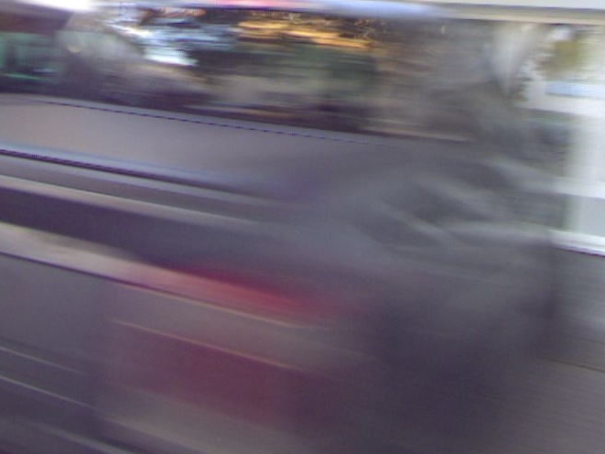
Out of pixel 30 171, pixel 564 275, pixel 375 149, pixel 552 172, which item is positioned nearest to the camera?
pixel 30 171

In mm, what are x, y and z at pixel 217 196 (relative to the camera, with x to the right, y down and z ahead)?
(-164, -56, 1734)

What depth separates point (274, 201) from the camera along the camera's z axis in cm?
191

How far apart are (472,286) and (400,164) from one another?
60cm

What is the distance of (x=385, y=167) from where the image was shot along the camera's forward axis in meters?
2.76

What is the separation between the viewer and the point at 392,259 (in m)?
2.38

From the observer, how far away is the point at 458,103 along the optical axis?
136 inches

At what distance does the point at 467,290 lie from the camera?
11.3 feet

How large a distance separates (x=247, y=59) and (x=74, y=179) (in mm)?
2437

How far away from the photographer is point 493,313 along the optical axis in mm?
3690

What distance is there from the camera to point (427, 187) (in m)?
2.88

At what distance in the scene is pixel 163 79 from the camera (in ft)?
12.2

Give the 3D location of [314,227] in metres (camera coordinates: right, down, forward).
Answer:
(0.02, 0.00, 1.98)

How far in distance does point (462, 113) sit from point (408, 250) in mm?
1016

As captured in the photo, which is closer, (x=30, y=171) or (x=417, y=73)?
(x=30, y=171)

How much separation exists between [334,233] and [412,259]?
1.55 ft

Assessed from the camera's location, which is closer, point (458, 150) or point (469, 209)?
point (469, 209)

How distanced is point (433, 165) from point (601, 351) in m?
3.83

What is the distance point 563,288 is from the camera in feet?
19.2

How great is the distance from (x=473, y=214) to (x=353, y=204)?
0.96m

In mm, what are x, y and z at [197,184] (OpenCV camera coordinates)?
(-207, -81, 1765)

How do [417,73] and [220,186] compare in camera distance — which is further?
[417,73]

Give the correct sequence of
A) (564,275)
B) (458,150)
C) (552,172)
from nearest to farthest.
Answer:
(458,150) → (552,172) → (564,275)
